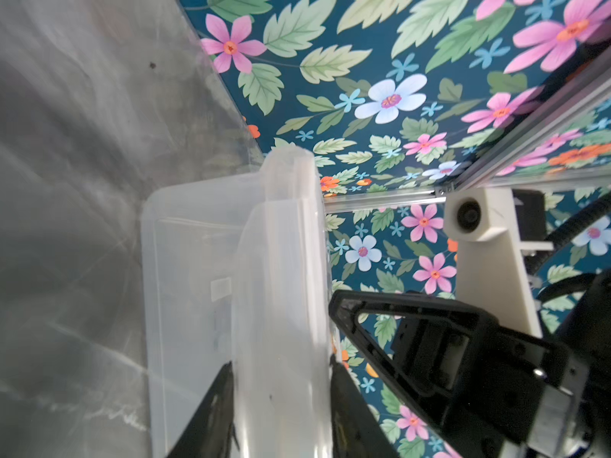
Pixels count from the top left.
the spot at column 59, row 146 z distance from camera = 7.7 centimetres
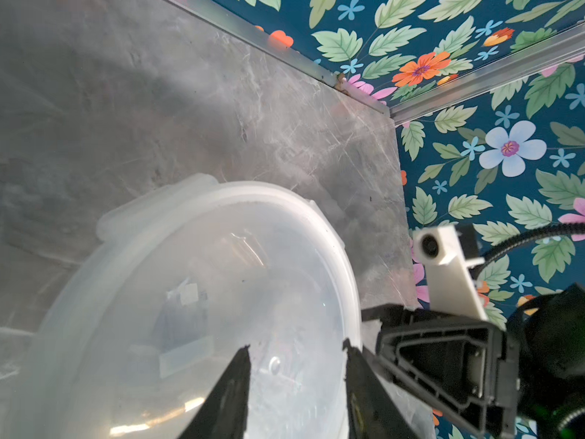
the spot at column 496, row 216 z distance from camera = 43.8 centimetres
